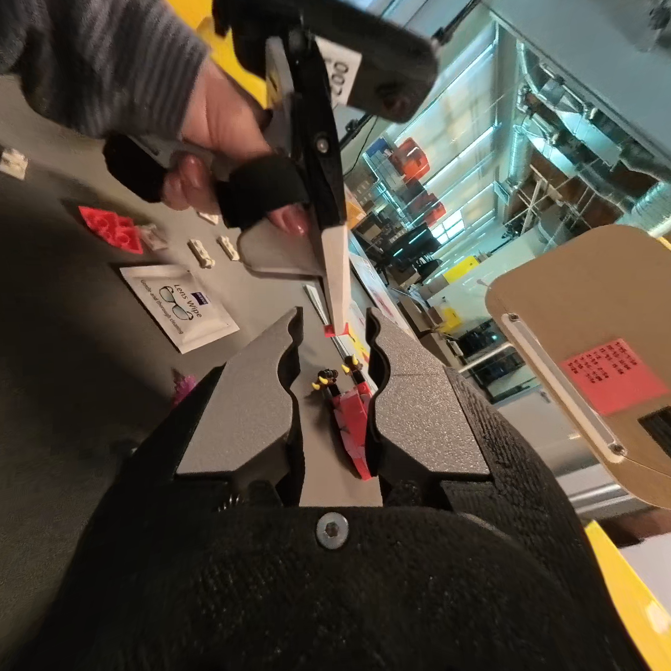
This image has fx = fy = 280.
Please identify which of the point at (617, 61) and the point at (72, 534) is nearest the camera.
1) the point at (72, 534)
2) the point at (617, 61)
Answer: 1) the point at (72, 534)
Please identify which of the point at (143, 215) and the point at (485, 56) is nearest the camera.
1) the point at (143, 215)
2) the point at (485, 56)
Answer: 1) the point at (143, 215)
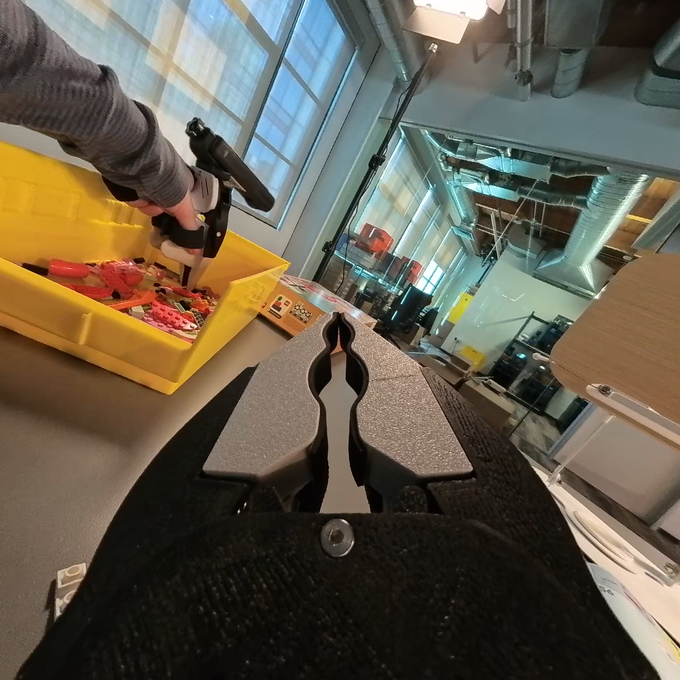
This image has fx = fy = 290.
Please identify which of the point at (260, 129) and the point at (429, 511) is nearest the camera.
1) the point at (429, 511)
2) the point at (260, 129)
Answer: 1) the point at (429, 511)
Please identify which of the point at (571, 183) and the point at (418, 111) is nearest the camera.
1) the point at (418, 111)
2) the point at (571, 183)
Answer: 1) the point at (418, 111)
